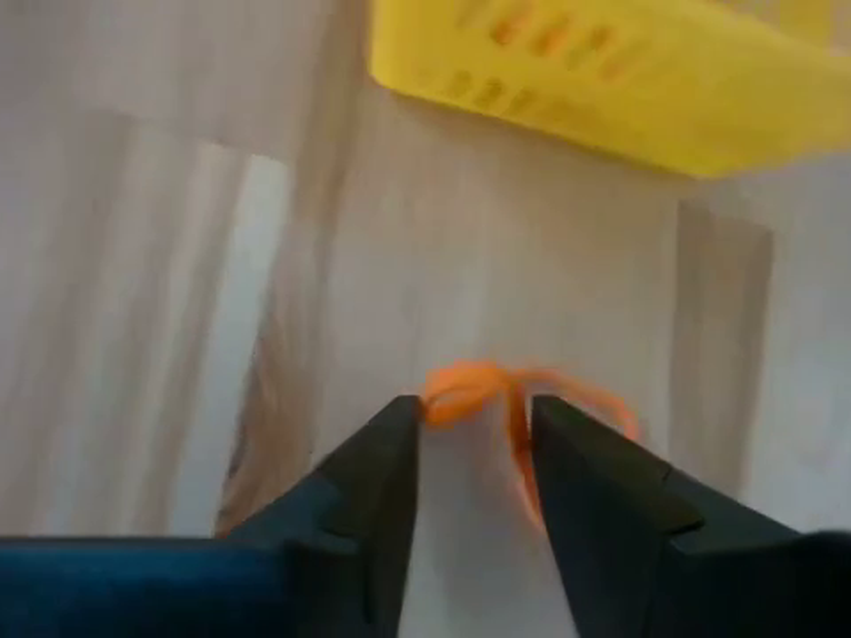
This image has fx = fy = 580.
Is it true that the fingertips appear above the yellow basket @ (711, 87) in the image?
No.
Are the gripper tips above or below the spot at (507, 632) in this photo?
In the photo, the gripper tips are above the spot at (507, 632).
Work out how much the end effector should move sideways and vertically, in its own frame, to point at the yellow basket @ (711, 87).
Move the gripper 3.7 cm right and 6.0 cm up.
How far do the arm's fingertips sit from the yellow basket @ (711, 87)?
I estimate 7.1 cm.
